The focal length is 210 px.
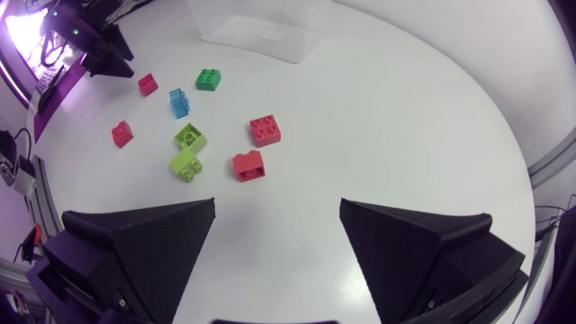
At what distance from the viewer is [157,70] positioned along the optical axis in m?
0.345

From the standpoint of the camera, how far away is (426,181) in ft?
0.785

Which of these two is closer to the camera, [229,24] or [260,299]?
[260,299]

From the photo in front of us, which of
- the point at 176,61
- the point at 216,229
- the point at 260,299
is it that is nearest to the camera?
the point at 260,299

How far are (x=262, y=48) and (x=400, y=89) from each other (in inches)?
10.43

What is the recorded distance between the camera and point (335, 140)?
26.8cm

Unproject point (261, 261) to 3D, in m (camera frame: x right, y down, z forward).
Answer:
(-0.020, 0.120, 0.200)

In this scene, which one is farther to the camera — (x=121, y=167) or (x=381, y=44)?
(x=381, y=44)

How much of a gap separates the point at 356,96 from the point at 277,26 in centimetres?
16.9

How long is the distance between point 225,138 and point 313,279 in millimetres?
208

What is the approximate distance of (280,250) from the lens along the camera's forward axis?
20.6cm

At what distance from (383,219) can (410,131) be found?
10.93 inches

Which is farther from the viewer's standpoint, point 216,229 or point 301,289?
point 216,229

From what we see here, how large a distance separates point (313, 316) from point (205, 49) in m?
0.482

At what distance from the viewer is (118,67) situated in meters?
0.224

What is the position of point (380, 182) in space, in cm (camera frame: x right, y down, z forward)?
(13.0, 4.0, 24.1)

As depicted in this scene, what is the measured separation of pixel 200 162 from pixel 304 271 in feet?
0.582

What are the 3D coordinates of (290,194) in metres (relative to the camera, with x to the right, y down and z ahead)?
(0.012, 0.050, 0.235)

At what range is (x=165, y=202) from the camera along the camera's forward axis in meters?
0.228

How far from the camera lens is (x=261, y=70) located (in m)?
0.331

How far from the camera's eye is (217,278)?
0.621ft

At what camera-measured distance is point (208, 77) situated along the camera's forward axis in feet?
0.976

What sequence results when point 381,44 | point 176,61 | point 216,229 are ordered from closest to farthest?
point 216,229, point 176,61, point 381,44
